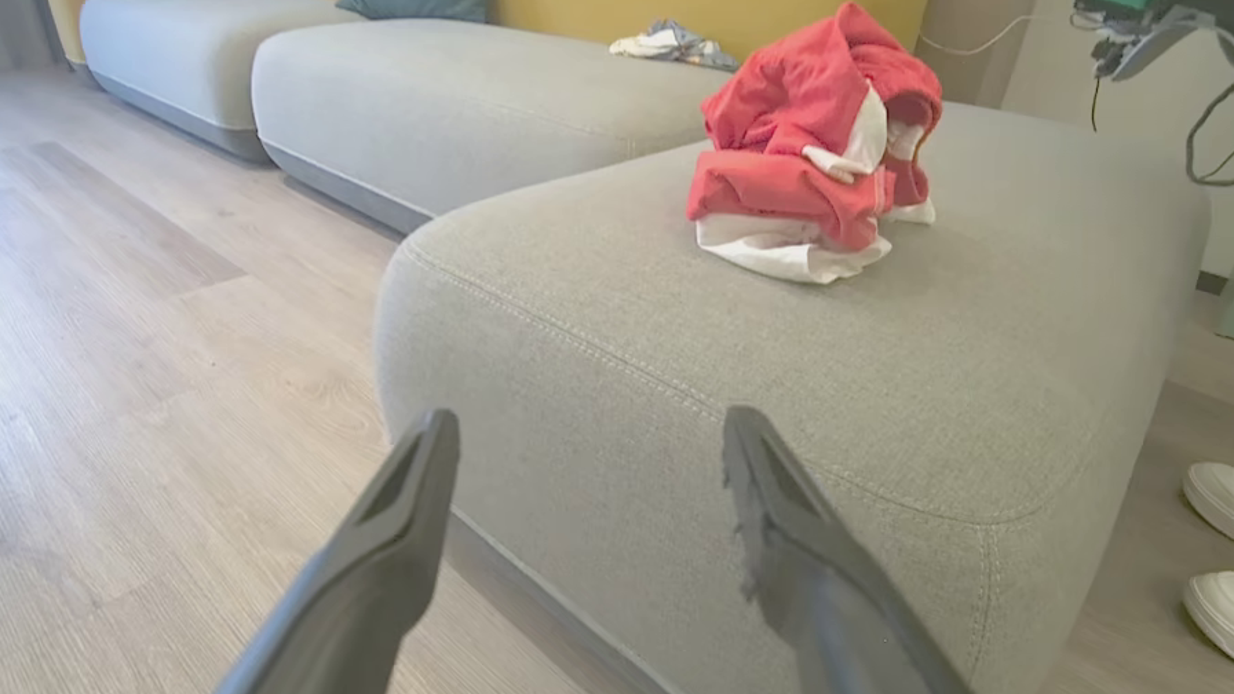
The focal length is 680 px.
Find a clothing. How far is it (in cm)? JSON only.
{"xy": [825, 110], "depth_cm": 45.7}
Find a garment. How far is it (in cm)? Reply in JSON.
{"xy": [665, 41], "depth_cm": 126.0}
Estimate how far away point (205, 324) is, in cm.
106.9
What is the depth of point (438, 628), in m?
0.633
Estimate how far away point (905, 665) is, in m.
0.062
